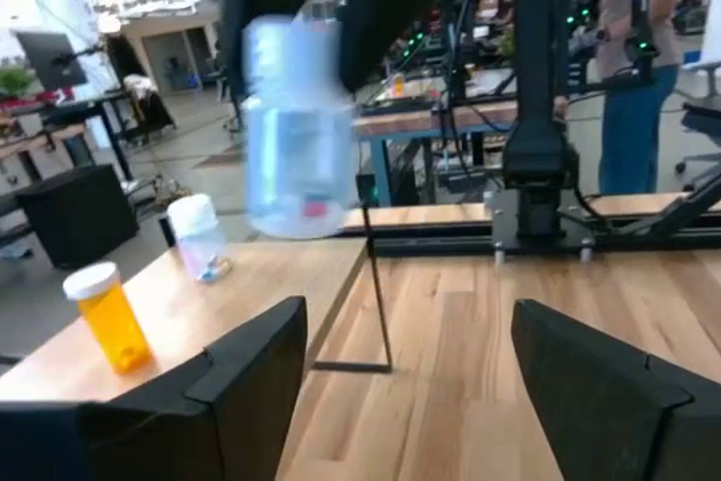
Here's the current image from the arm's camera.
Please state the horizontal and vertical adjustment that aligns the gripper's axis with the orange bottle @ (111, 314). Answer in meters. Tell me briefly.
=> Move 0.159 meters to the left and 0.063 meters down.
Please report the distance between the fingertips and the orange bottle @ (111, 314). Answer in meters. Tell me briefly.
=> Something like 0.206 meters.
